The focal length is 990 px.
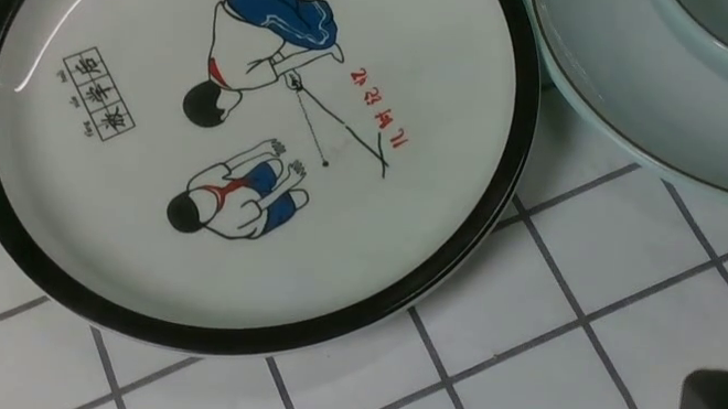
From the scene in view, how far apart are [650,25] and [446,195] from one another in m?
0.095

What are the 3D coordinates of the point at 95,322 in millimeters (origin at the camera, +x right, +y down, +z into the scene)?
(-80, 35, 298)

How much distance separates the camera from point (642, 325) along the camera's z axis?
1.030 feet

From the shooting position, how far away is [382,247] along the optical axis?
32.0cm

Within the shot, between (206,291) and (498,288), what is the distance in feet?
0.306

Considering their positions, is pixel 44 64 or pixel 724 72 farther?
pixel 44 64

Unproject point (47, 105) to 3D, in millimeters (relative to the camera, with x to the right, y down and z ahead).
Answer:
(-110, -35, 347)

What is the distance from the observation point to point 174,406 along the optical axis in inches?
12.24

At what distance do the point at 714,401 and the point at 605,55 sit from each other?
0.249 metres

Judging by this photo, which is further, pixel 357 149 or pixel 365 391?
pixel 357 149

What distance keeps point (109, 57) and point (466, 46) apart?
4.97 inches

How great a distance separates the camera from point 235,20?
0.360 metres

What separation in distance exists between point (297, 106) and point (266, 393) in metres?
0.099

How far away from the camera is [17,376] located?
317 mm

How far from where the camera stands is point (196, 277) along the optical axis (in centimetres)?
32.0

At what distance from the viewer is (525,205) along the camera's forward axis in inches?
13.07

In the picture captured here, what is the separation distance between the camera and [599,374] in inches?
12.13

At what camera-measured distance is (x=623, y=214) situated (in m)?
0.329

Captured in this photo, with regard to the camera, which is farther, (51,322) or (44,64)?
(44,64)

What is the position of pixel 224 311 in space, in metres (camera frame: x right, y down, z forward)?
(-0.044, 0.034, 0.312)

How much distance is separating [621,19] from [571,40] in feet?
0.071
